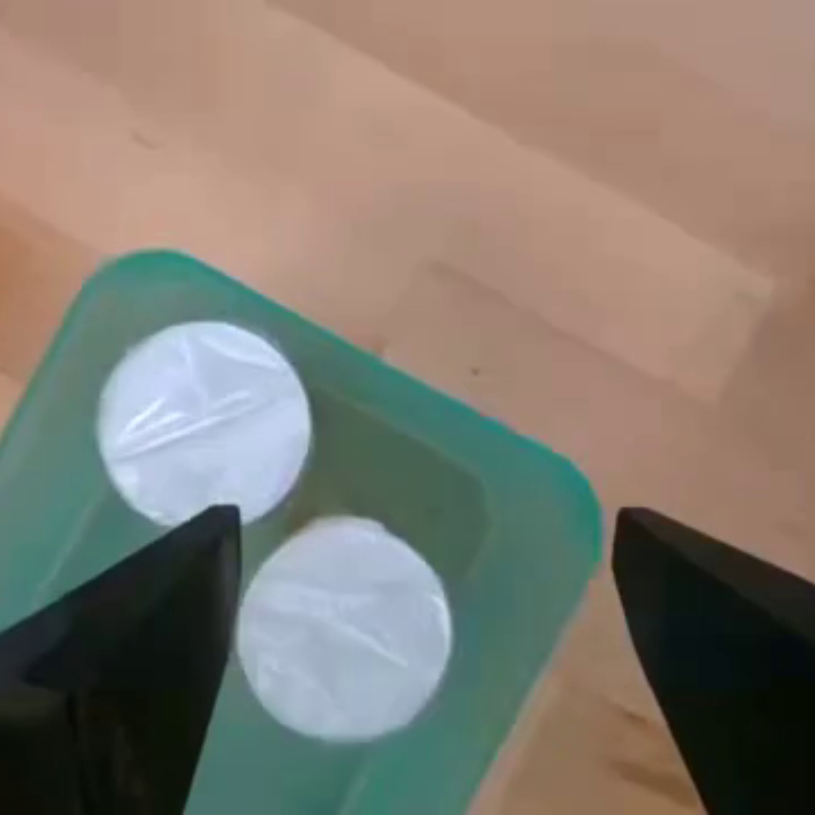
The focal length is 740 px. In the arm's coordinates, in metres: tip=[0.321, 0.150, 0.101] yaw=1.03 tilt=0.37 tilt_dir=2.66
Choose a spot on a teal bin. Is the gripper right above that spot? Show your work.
Teal bin: pixel (419, 465)
Spot straight below the gripper: (411, 468)
Gap right in the image ≈ 0.003 m
Gap up in the image ≈ 0.001 m
Image right, in the arm's axes = (cos(yaw), sin(yaw)) = (cos(1.03), sin(1.03)) = (0.515, 0.857)
Image up, in the arm's axes = (-sin(yaw), cos(yaw)) = (-0.857, 0.515)
Move = gap right × image right + gap up × image up = 0.003 × (0.515, 0.857) + 0.001 × (-0.857, 0.515) = (0.001, 0.003) m
Target = tip + move = (0.321, 0.150) + (0.001, 0.003) = (0.322, 0.153) m
Distance to move = √(0.001² + 0.003²) = 0.003 m
Lined up (within 0.02 m)? 0.003 < 0.02, so yes
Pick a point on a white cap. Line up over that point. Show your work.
White cap: pixel (342, 625)
Spot straight below the gripper: (411, 468)
Gap right in the image ≈ -0.016 m
Gap up in the image ≈ -0.027 m
Image right, in the arm's axes = (cos(yaw), sin(yaw)) = (cos(1.03), sin(1.03)) = (0.515, 0.857)
Image up, in the arm's axes = (-sin(yaw), cos(yaw)) = (-0.857, 0.515)
Move = gap right × image right + gap up × image up = -0.016 × (0.515, 0.857) + (-0.027) × (-0.857, 0.515) = (0.015, -0.028) m
Target = tip + move = (0.321, 0.150) + (0.015, -0.028) = (0.336, 0.122) m
Distance to move = √(0.015² + (-0.028)²) = 0.032 m
Lined up to begin with (within 0.02 m)? 0.032 ≥ 0.02, so no
